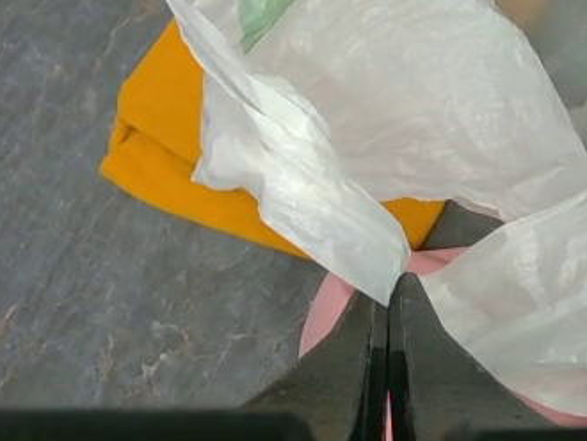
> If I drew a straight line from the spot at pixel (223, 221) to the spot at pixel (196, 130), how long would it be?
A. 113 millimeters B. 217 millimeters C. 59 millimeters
C
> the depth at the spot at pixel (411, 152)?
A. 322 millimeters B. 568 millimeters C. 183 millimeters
C
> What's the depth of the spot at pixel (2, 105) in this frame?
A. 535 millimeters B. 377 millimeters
A
